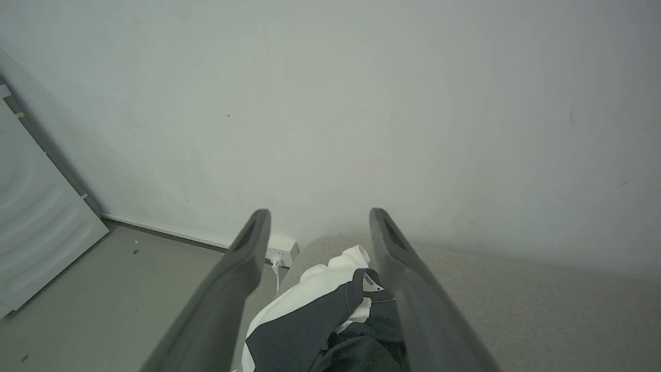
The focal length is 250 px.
> What distance is the wall socket at [281, 253] from the camera at? Report lengths in mm. Reply in plain English.
806 mm from the camera.
> Tell me the distance from the viewpoint to the surface at [121, 247]. Report lengths in mm. Reply in plain English.
I'd say 1076 mm.
> How far from the camera would you say the garment at [304, 321] is? Report lengths in mm. Reply in plain English.
Roughly 320 mm.
